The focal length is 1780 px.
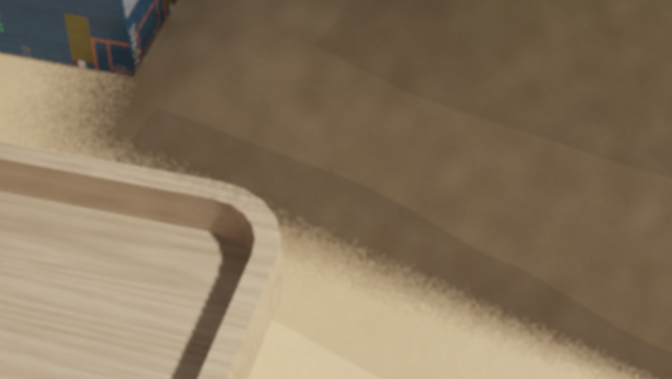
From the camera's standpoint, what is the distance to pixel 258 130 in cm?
50.4

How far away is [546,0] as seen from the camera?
0.54 metres

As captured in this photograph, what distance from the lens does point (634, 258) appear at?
465 mm

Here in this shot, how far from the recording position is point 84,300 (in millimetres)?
456
